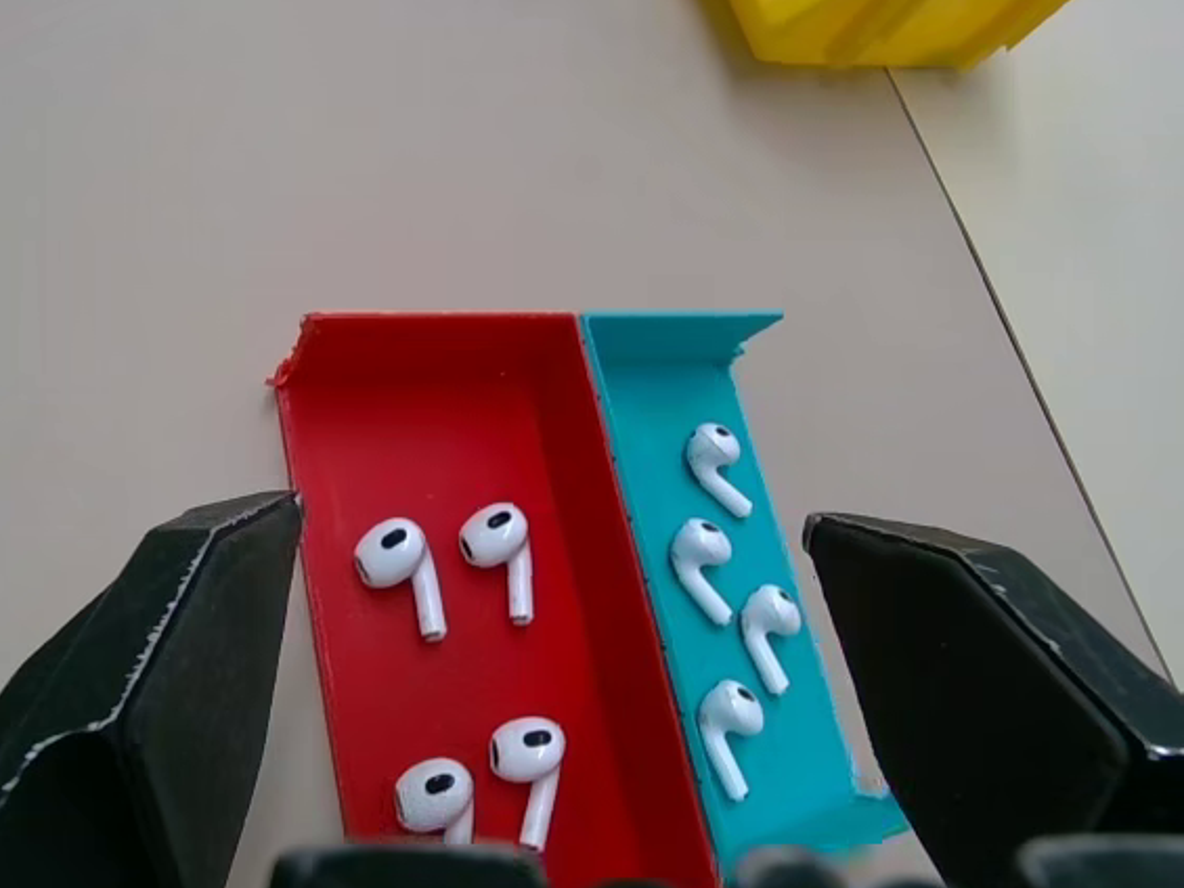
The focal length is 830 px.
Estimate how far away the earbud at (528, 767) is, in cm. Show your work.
True span ~ 2.8 cm
Edge pixels: (528, 717), (528, 845)
Span in the image = 845 - 717 = 128 px
Distance = focal length * true span / span in the image = 830 * 2.8 / 128 = 18.2 cm
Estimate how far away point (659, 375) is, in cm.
25.3
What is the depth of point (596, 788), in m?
0.202
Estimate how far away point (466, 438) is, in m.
0.223
